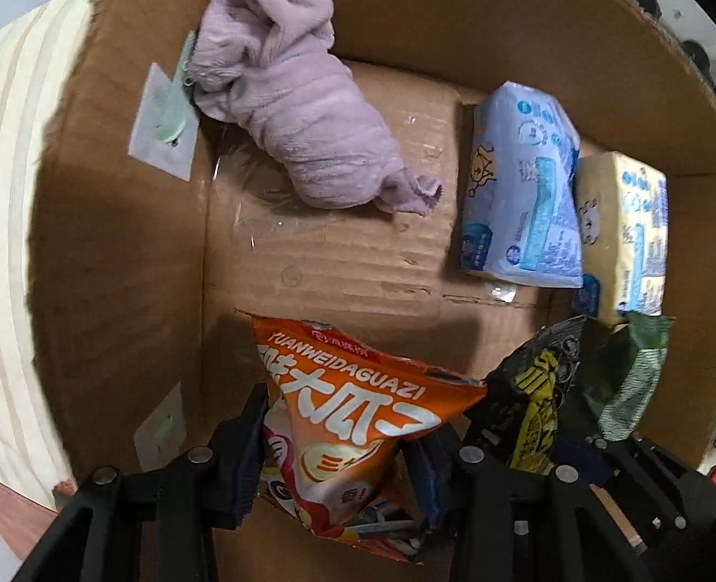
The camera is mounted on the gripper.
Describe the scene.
A black gripper is at an orange snack bag inside an open cardboard box. Also in the box are a rolled lilac cloth, a blue pack and a pale yellow pack, and black-and-yellow and green packages. Striped fabric is visible outside the box on the left.
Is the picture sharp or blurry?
Fairly sharp, slightly grainy.
At what distance from the camera does the orange snack bag near (356, 422) appear? (Unit: millimetres)
77 mm
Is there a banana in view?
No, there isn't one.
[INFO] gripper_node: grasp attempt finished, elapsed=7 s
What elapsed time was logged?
The logged elapsed time was 7 s.
